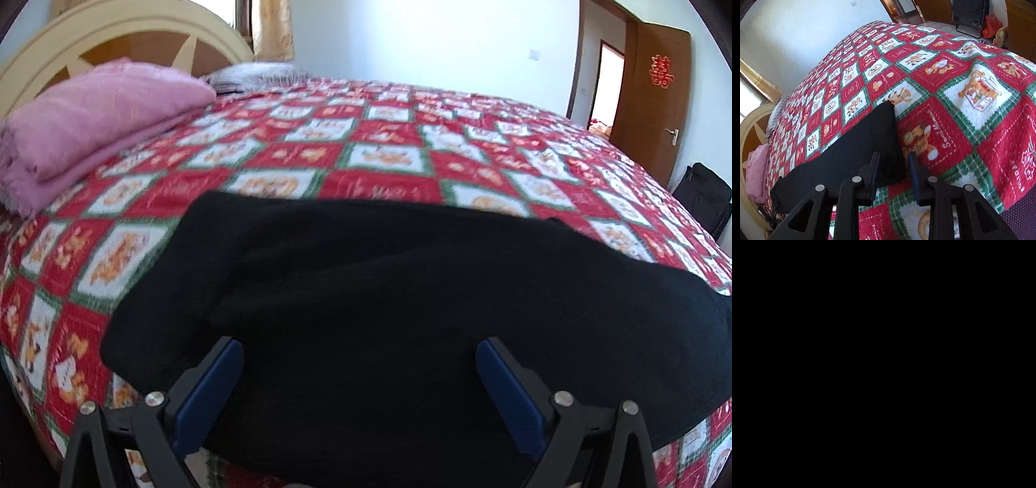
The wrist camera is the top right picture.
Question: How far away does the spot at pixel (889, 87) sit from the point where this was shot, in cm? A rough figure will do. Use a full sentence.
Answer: The z-distance from the camera to the spot at pixel (889, 87) is 25 cm.

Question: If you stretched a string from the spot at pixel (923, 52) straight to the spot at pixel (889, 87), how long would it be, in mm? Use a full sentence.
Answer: The distance separating the spot at pixel (923, 52) and the spot at pixel (889, 87) is roughly 133 mm.

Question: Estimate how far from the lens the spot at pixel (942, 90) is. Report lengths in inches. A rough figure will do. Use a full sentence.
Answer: From the lens, the spot at pixel (942, 90) is about 6 in away.

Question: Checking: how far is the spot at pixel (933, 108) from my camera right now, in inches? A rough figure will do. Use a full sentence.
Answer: The estimated depth of the spot at pixel (933, 108) from the camera is 6 in.

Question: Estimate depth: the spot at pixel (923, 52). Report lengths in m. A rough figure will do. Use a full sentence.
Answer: The distance between the lens and the spot at pixel (923, 52) is 0.26 m.

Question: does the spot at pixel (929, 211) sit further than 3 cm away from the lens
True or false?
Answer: True.

